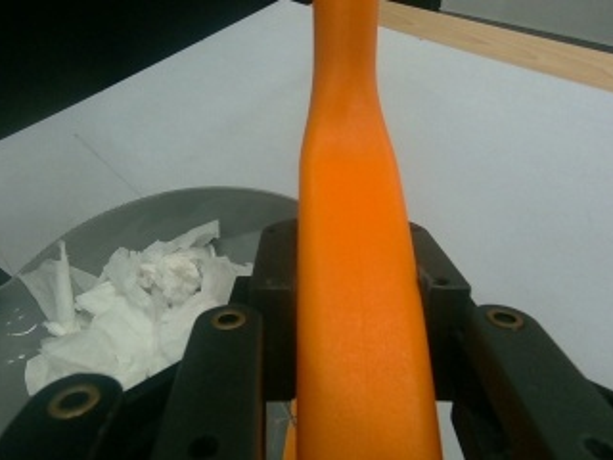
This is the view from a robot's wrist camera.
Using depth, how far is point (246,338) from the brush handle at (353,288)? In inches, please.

0.9 in.

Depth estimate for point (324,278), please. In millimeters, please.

79 mm.

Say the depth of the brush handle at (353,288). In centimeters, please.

7.7 cm.

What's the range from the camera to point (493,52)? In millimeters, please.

400 mm.

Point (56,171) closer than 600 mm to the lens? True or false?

True.

